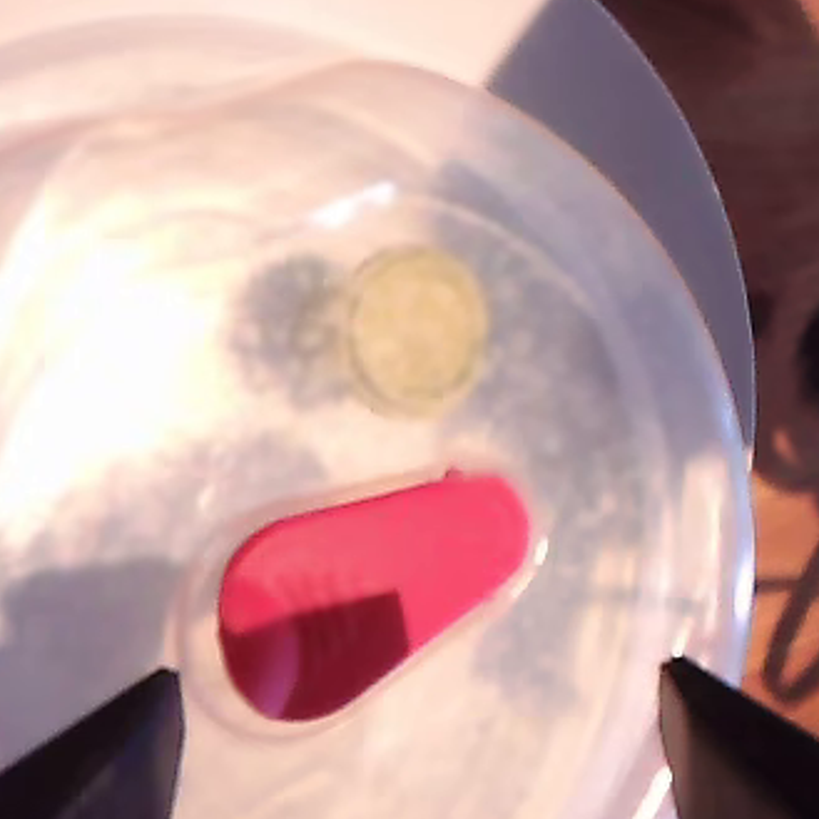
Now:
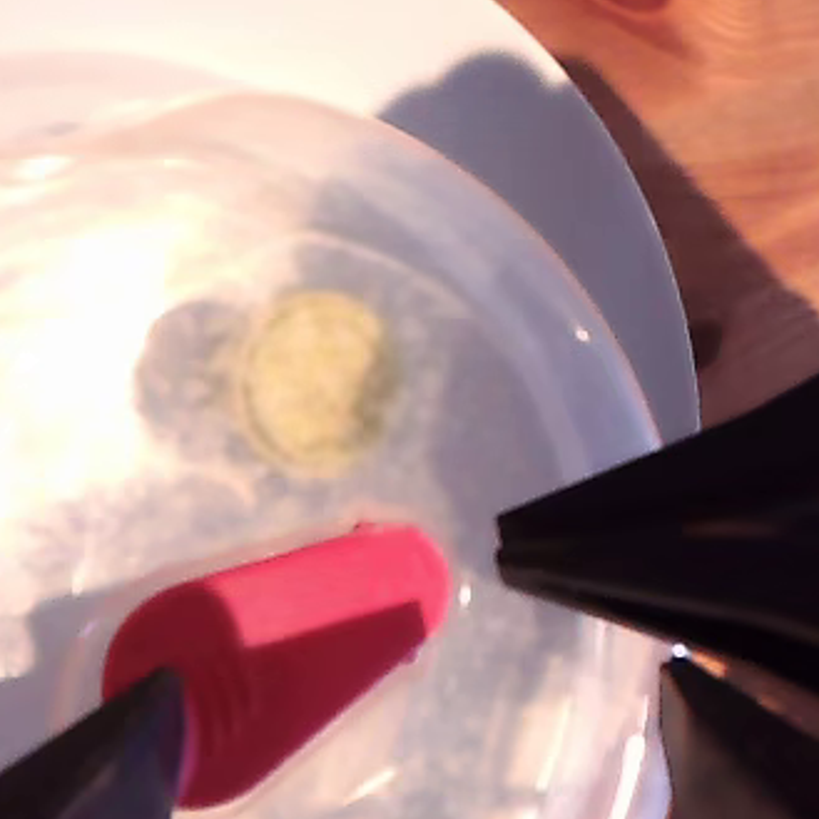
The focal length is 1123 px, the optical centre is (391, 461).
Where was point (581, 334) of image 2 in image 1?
[662, 300]
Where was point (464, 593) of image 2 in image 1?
[542, 542]
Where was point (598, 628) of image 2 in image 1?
[660, 576]
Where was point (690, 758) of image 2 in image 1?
on the gripper
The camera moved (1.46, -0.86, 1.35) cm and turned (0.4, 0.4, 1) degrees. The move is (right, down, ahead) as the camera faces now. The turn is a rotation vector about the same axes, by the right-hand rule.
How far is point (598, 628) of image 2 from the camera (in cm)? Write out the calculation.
Match in image 1: (660, 576)
Lens distortion: small
Corrected for the turn = (660, 576) rotated by (-0.4, -0.4, -1) degrees = (654, 579)
Shift in x = 654 - 598 = 56 px
Pixels from centre = 654 - 391 = 263 px
Depth = (focal length · move right - pixels from centre · move ahead) / shift = (1123 · 1.46 - 263 · 1.35) / 56 = (1639.58 - 355.05) / 56 = 1284.53 / 56 = 22.9 cm
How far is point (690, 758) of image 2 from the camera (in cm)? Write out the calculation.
Match in image 1: it moves with the camera, so can't triangulate
Depth by eye ≈ 12.0 cm
